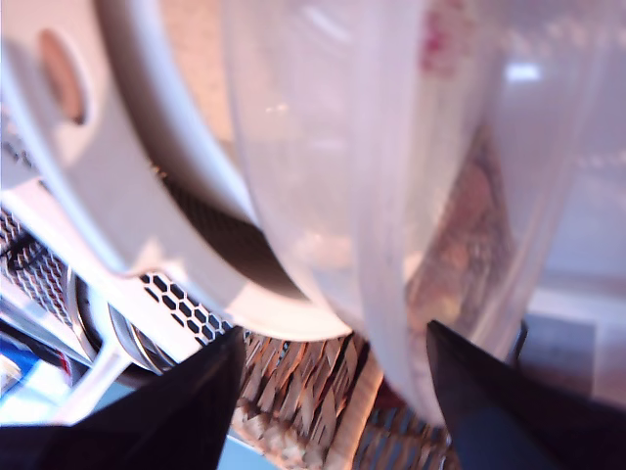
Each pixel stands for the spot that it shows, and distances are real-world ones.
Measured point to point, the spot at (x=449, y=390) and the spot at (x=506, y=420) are 2.7 centimetres apart.
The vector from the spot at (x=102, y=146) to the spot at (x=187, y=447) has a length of 6.7 centimetres.
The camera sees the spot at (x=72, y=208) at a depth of 9.3 centimetres.
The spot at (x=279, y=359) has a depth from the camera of 27.3 centimetres.
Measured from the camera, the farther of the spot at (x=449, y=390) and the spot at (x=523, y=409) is the spot at (x=449, y=390).
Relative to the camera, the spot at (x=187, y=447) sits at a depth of 9.2 centimetres.
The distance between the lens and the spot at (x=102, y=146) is 9.7 centimetres.
